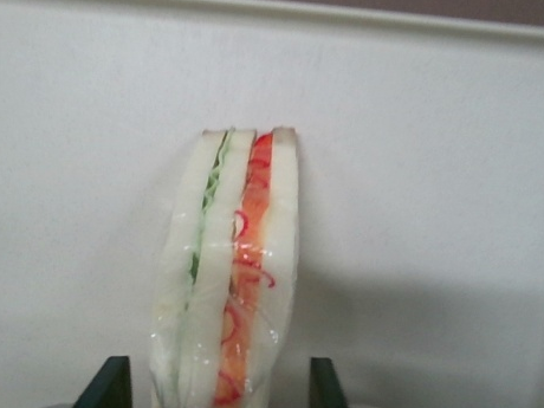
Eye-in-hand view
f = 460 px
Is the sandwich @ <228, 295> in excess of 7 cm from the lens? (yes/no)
Yes
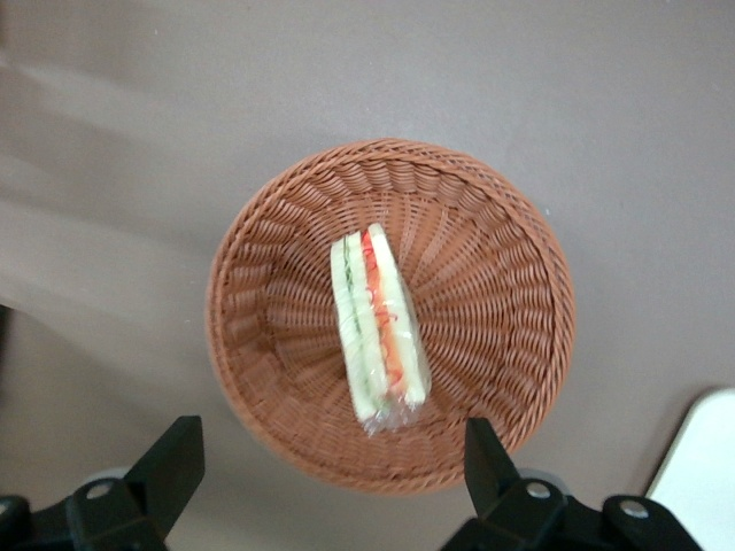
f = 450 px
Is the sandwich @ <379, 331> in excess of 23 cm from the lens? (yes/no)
Yes
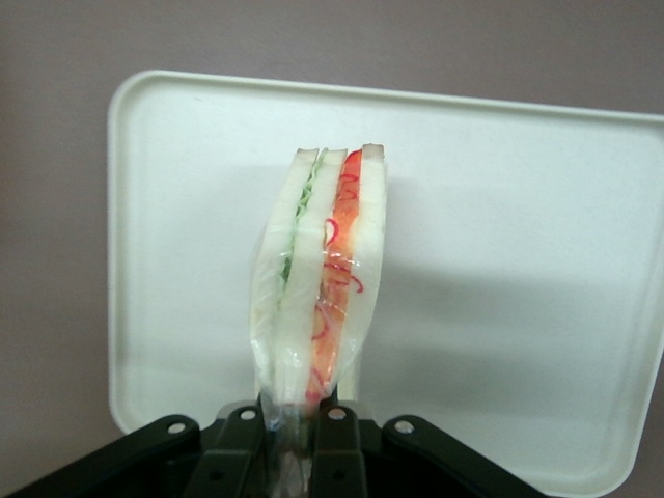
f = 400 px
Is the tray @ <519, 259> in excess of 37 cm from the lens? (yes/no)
No
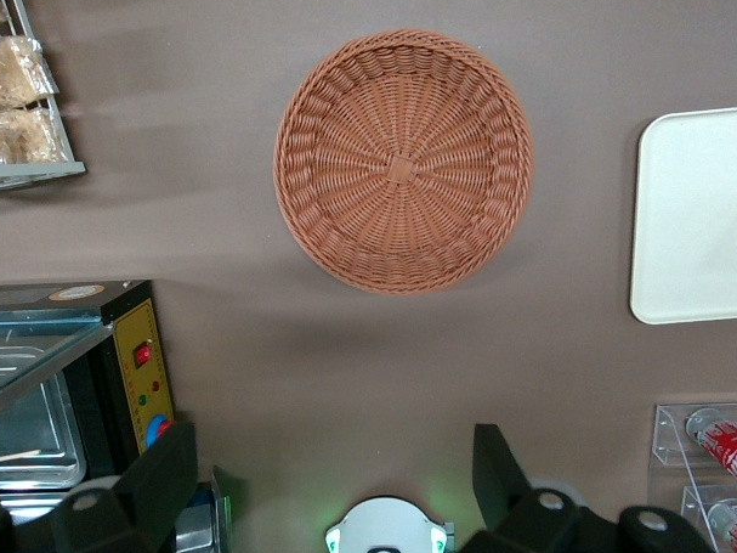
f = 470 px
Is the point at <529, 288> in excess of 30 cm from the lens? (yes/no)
Yes
